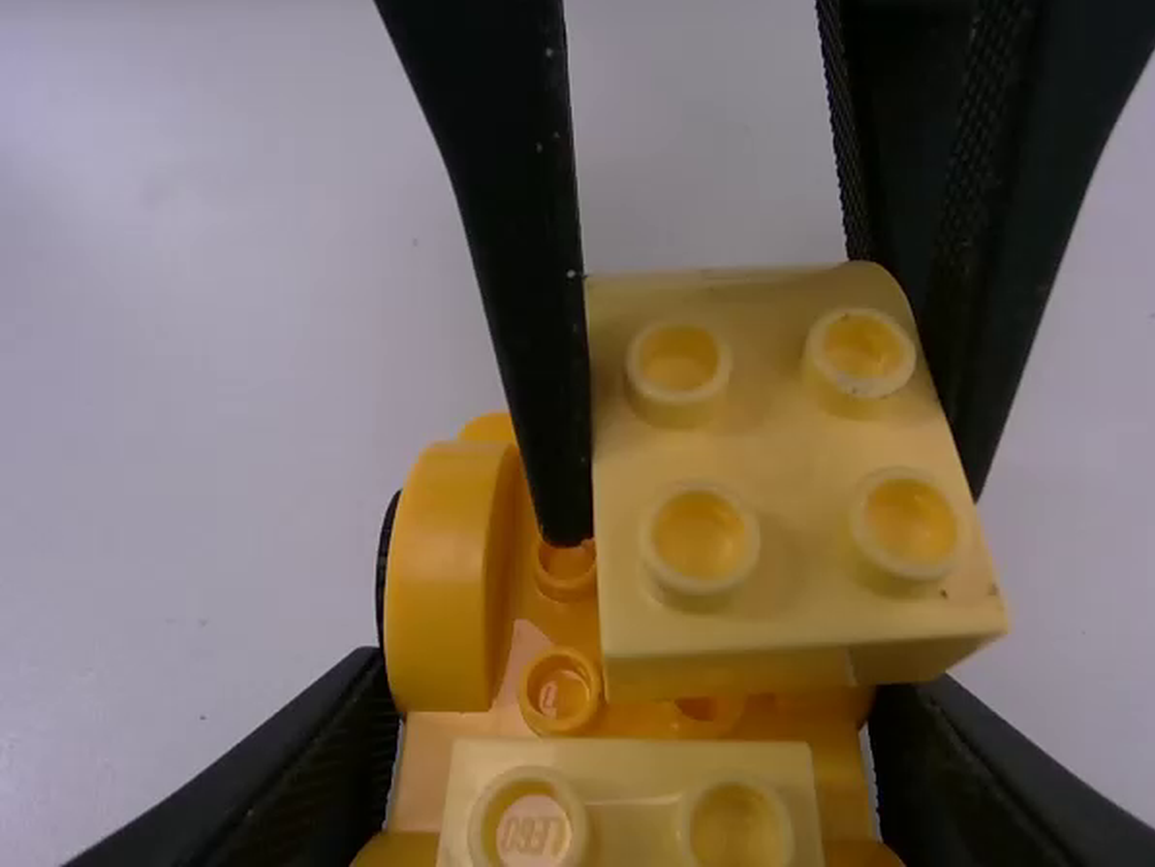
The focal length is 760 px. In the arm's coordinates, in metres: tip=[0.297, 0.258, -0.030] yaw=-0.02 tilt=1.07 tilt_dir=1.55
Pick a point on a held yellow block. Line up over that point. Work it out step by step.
Held yellow block: pixel (778, 458)
Going straight down, the gripper lands at: (627, 689)
Error right in the image: about 0.012 m
Error up in the image: about 0.008 m
Image right, in the arm's axes = (cos(yaw), sin(yaw)) = (cos(-0.02), sin(-0.02)) = (1.000, -0.020)
Image up, in the arm's axes = (-sin(yaw), cos(yaw)) = (0.020, 1.000)
Move = error right * image right + error up * image up = 0.012 * (1.000, -0.020) + 0.008 * (0.020, 1.000) = (0.012, 0.008) m
Target = tip + move = (0.297, 0.258) + (0.012, 0.008) = (0.309, 0.266) m
Length of the move = sqrt(0.012^2 + 0.008^2) = 0.014 m
Already lined up (within 0.02 m)? 0.014 < 0.02, so yes
